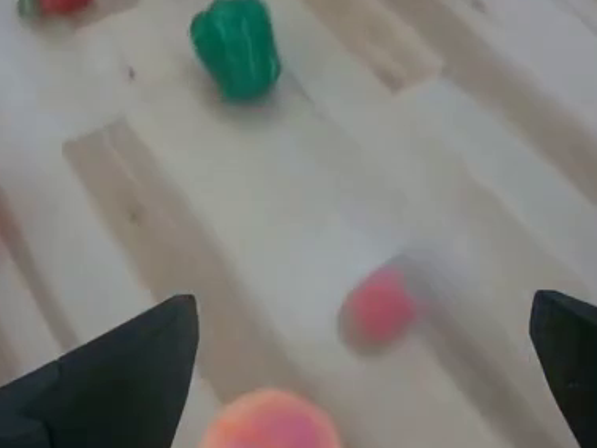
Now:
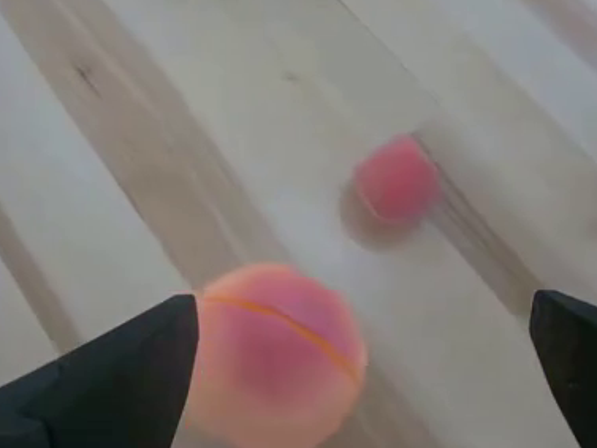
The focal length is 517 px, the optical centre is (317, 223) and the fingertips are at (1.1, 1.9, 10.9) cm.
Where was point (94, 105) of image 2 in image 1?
[143, 246]
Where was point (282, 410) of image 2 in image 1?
out of view
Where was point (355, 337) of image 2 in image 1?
out of view
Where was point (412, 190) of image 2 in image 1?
[392, 313]
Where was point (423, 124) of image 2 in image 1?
[411, 244]
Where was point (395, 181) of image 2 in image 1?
[378, 306]
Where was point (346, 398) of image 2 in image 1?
out of view
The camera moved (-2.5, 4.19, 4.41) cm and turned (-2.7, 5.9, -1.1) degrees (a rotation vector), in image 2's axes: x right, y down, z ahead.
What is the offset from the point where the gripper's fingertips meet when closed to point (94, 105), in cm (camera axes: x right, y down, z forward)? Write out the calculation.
In image 1: (143, 246)
Lens distortion: small
With the camera's turn undone = (143, 246) rotated by (2.7, -5.9, 1.1) degrees = (81, 218)
Disparity in y = 218 - 105 = 113 px
Pixels from centre = 218 - 223 = -5 px
Depth = (focal length * move down - pixels from centre * move ahead) / disparity = (517 * 4.19 - (-5) * 4.41) / 113 = (2166.23 - (-22.05)) / 113 = 2188.28 / 113 = 19.4 cm
Right of the camera = (x - centre x) * depth / focal length = (94 - 317) * 19.4 / 517 = -8.4 cm
Down from the camera = (y - centre y) * depth / focal length = (105 - 223) * 19.4 / 517 = -4.4 cm
From the fingertips = (right, down, depth) - fingertips = (-8.4, -4.4, 19.4) - (1.1, 1.9, 10.9) = (-9.5, -6.3, 8.5) cm
Between the fingers? no
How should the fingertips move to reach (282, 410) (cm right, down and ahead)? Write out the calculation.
In image 1: out of view, so can't triangulate
Estimated depth ≈ 12.6 cm
Right of the camera = (x - centre x) * depth / focal length = (282 - 317) * 12.6 / 517 = -0.9 cm
Down from the camera = (y - centre y) * depth / focal length = (410 - 223) * 12.6 / 517 = 4.6 cm
From the fingertips = (right, down, depth) - fingertips = (-0.9, 4.6, 12.6) - (1.1, 1.9, 10.9) = (-2.0, 2.7, 1.7) cm
Between the fingers? no
